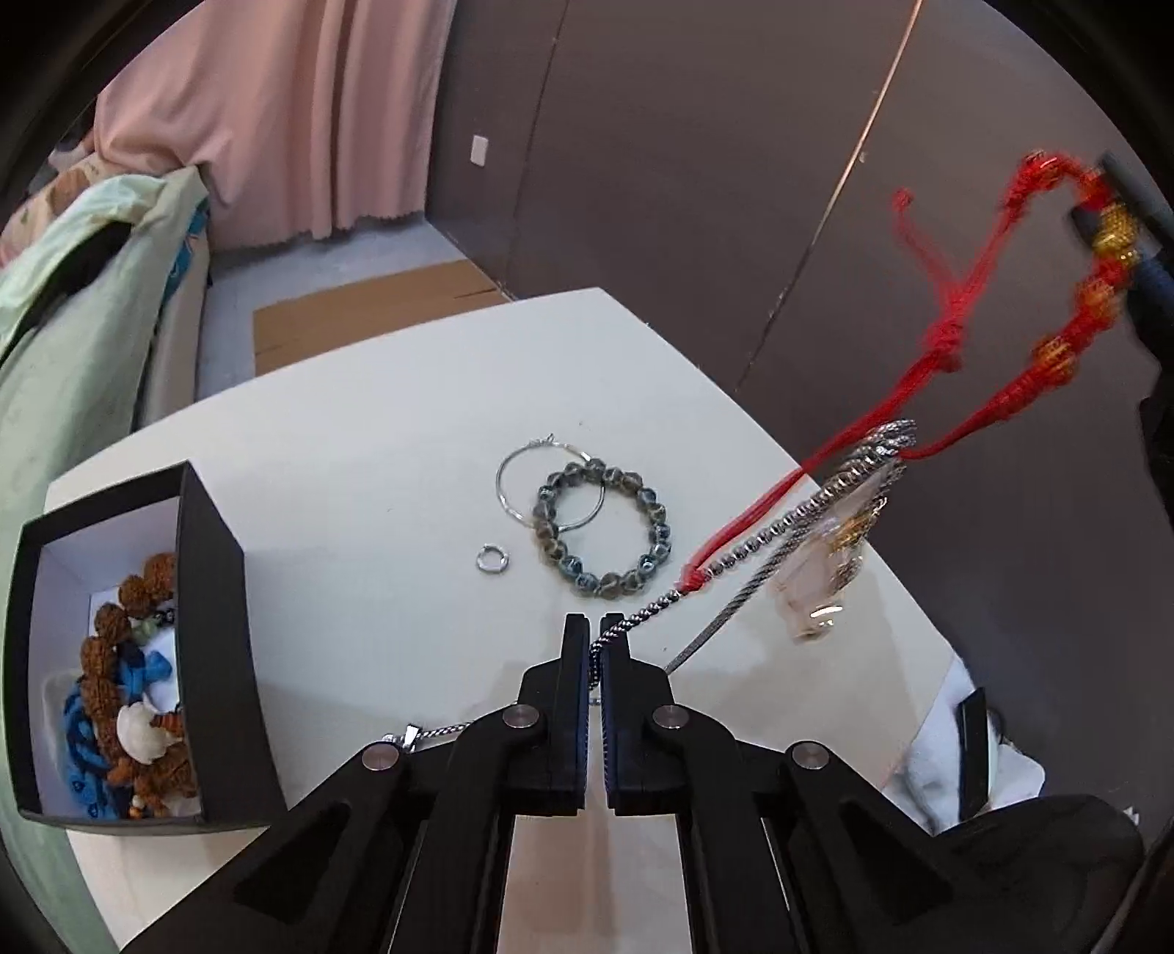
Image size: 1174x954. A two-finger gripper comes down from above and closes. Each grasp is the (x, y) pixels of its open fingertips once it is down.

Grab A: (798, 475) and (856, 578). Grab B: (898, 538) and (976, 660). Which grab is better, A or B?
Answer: A

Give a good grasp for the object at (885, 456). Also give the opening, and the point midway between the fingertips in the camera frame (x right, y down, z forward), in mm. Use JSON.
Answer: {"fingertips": [[792, 462], [857, 592]], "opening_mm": 39, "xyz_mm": [57, 3, 100]}

